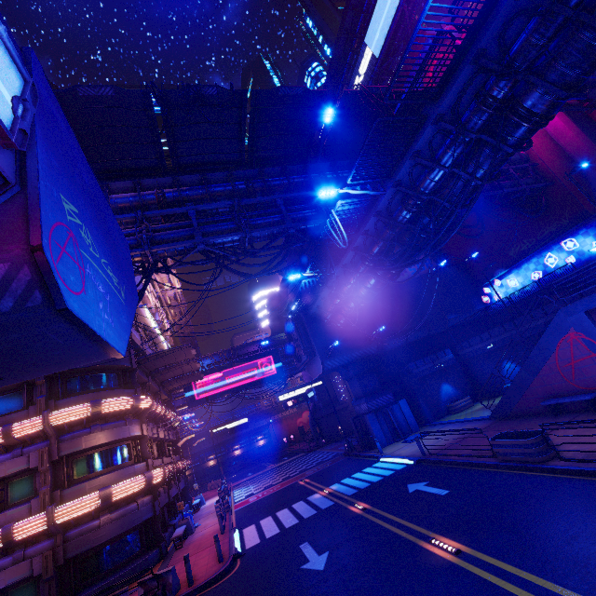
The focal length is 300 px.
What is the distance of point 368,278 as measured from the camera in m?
20.6

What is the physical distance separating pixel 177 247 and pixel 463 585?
15.7 metres

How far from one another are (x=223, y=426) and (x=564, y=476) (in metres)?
37.0

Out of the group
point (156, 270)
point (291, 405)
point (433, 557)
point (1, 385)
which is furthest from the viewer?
point (291, 405)

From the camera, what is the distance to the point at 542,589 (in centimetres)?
588

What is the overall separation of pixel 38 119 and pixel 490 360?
102ft

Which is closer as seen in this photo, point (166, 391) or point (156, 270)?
point (156, 270)

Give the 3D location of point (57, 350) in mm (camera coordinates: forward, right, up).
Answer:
(6281, -5074, -1109)

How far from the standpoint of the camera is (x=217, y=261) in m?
16.1

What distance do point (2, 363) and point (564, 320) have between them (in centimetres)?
2045

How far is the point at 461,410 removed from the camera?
25422 mm

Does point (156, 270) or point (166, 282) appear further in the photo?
point (166, 282)

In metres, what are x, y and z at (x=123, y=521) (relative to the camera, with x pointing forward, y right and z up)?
(16.16, -9.47, -12.14)

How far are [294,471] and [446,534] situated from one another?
24312 mm

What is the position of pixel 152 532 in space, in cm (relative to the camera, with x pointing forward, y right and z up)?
(1798, -880, -1413)

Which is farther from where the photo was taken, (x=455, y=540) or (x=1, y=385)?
(x=455, y=540)

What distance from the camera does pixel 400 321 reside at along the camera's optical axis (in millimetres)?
29875

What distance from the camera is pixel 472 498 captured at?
10562 millimetres

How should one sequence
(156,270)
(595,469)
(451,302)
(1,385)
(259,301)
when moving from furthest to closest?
(259,301) > (451,302) > (156,270) > (595,469) > (1,385)

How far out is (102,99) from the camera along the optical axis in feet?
41.4

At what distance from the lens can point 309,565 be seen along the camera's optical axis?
10391mm

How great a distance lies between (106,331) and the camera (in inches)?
268

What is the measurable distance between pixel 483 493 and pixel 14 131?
15.7 metres
